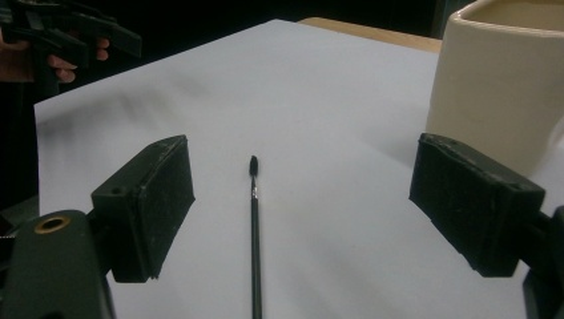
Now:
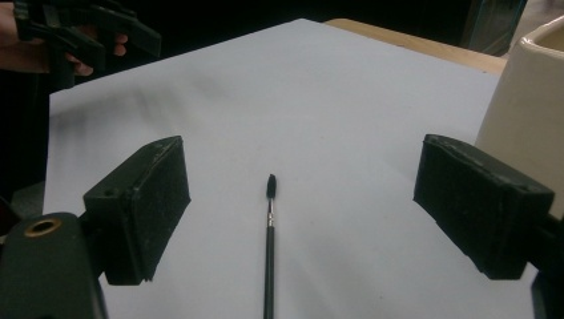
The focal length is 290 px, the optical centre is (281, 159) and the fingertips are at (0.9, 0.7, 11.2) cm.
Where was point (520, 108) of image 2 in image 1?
[460, 84]
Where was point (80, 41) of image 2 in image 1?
[64, 41]
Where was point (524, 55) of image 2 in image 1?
[453, 30]
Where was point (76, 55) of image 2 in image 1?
[60, 54]
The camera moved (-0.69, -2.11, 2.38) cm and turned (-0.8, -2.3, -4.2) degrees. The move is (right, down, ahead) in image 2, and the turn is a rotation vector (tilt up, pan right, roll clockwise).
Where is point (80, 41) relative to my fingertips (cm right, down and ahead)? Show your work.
In image 1: (64, 41)
Lens distortion: small, but the shift is too small to rely on once the turn is undone
Depth ≈ 25.6 cm
Right of the camera ≈ -17.9 cm
Down from the camera ≈ -10.5 cm
Offset = (right, down, depth) − fingertips = (-17.9, -10.5, 25.6) − (0.9, 0.7, 11.2) = (-18.8, -11.2, 14.4) cm
Would the fingertips close on that exact spot? no
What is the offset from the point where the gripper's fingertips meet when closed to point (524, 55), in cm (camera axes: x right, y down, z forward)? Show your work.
In image 1: (453, 30)
Lens distortion: small
With the camera's turn undone = (453, 30) rotated by (0.8, 2.3, 4.2) degrees = (480, 36)
Disparity in x = 480 − 524 = -44 px
Pixels from centre = 480 − 281 = 199 px
Depth = (focal length × move right − pixels from centre × move ahead) / disparity = (290 × (-0.69) − 199 × 2.38) / (-44) = (-200.1 − 473.62) / (-44) = -673.72 / (-44) = 15.3 cm
Right of the camera ≈ 13.0 cm
Down from the camera ≈ -5.6 cm
Offset = (right, down, depth) − fingertips = (13.0, -5.6, 15.3) − (0.9, 0.7, 11.2) = (12.1, -6.3, 4.1) cm
Would the fingertips close on that exact spot? no
